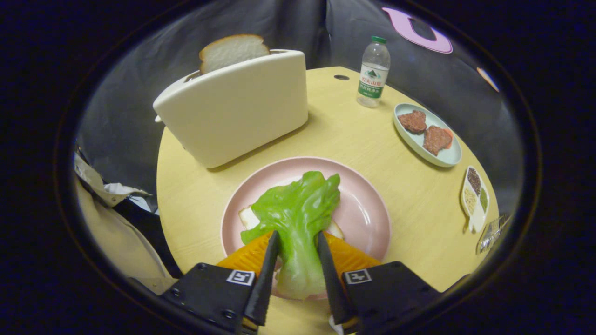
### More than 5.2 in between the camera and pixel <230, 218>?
Yes.

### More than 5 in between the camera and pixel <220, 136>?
Yes.

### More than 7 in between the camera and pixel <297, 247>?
No.

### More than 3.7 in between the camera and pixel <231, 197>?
Yes.

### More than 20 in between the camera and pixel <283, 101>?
No.

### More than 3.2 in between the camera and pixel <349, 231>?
Yes.

